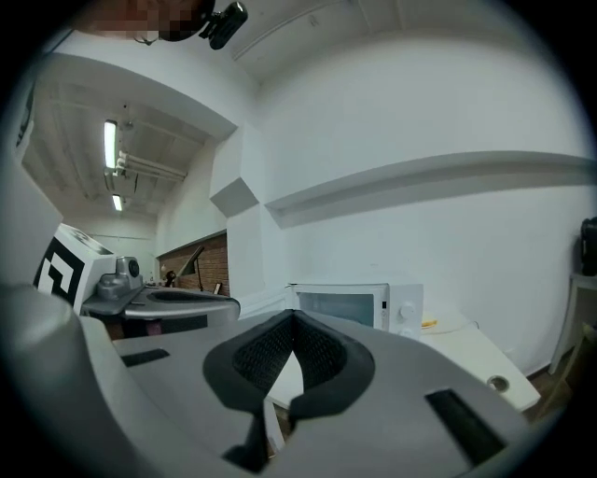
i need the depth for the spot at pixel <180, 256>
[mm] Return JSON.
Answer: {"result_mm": 2067}
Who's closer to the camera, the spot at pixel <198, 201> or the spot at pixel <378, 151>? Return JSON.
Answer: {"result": "spot at pixel <378, 151>"}
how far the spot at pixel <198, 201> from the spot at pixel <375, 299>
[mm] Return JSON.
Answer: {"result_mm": 2042}
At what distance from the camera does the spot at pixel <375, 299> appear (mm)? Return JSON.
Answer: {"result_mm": 377}
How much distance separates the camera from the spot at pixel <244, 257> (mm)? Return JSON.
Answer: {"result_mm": 905}
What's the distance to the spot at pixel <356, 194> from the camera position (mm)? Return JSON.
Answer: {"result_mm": 738}
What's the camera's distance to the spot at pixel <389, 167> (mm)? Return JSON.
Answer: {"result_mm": 542}
